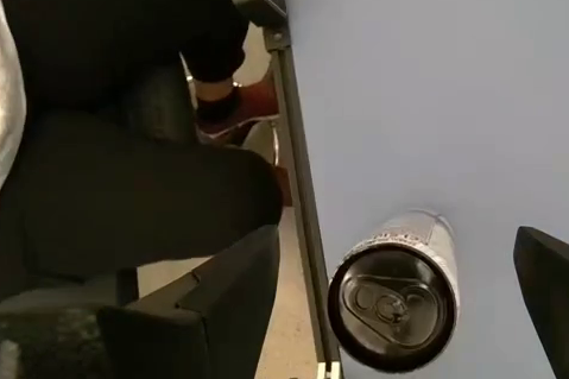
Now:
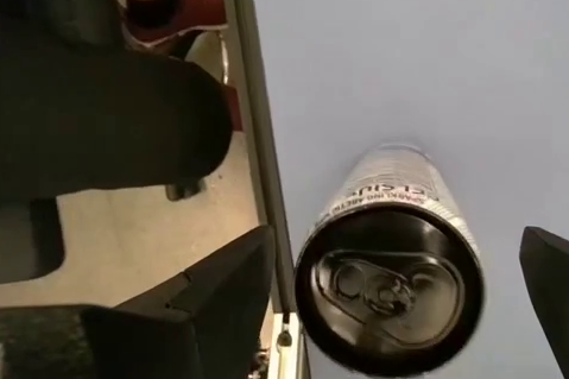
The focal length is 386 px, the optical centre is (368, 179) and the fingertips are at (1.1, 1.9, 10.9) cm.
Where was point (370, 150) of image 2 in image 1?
[393, 214]
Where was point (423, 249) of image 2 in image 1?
[415, 276]
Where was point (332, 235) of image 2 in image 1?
[353, 265]
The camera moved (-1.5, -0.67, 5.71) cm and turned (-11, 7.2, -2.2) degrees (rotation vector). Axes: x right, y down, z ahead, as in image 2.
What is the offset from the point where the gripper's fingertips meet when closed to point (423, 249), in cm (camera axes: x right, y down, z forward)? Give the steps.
Same point in image 1: (415, 276)
Lens distortion: small
Corrected for the turn = (415, 276) rotated by (11, -7.2, 2.2) degrees = (363, 200)
Disparity in x = 363 - 423 = -60 px
Pixels from centre = 363 - 368 = -5 px
Depth = (focal length · move right - pixels from centre · move ahead) / disparity = (386 · (-1.5) - (-5) · 5.71) / (-60) = (-579 - (-28.55)) / (-60) = -550.45 / (-60) = 9.2 cm
Right of the camera = (x - centre x) · depth / focal length = (423 - 368) · 9.2 / 386 = 1.3 cm
Down from the camera = (y - centre y) · depth / focal length = (249 - 179) · 9.2 / 386 = 1.7 cm
Offset = (right, down, depth) - fingertips = (1.3, 1.7, 9.2) - (1.1, 1.9, 10.9) = (0.2, -0.2, -1.7) cm
Between the fingers? yes
